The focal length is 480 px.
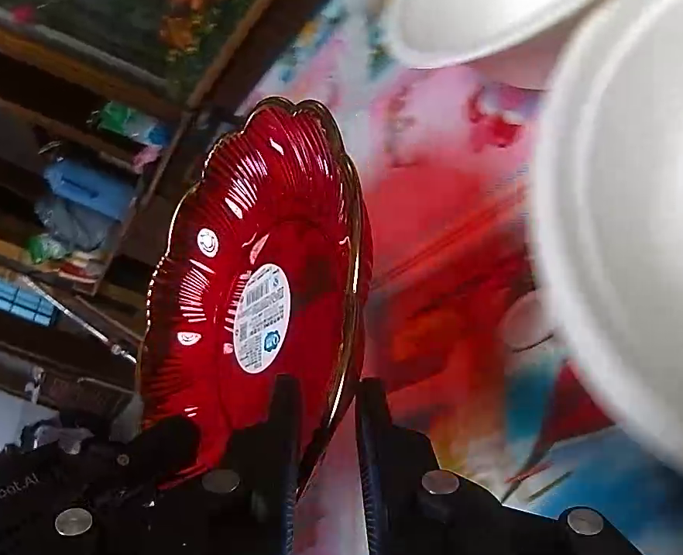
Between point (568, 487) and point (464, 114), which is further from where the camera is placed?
point (464, 114)

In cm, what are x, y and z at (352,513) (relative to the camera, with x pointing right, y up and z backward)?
(0.5, -9.6, -17.9)

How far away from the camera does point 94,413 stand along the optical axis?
3.734m

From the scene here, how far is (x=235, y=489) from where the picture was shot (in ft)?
0.241

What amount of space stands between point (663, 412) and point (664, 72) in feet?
0.289

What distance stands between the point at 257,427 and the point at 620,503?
0.095 meters

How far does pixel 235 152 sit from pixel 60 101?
60.39 inches

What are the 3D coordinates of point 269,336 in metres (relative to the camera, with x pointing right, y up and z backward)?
(-0.026, -0.021, -0.172)

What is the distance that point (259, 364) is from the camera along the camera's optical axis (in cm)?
17.3

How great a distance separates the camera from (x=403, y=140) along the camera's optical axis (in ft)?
0.811

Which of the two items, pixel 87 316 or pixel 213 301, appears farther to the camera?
pixel 87 316

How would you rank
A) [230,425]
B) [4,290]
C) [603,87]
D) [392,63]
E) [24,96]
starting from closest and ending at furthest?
[603,87] → [230,425] → [392,63] → [24,96] → [4,290]

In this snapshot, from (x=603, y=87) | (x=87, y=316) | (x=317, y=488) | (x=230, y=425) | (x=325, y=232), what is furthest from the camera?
(x=87, y=316)

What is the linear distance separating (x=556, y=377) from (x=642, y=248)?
0.151 ft

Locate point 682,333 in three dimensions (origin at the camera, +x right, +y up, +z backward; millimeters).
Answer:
(90, -15, -102)

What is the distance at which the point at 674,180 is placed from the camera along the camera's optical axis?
11.4 centimetres

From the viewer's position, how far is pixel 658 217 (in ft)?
0.384

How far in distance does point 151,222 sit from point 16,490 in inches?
60.18

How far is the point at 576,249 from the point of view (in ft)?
0.310

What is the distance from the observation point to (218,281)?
0.668 feet

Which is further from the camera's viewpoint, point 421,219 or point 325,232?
point 421,219

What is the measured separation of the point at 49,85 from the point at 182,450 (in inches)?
63.58

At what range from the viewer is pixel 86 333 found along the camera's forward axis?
11.402ft
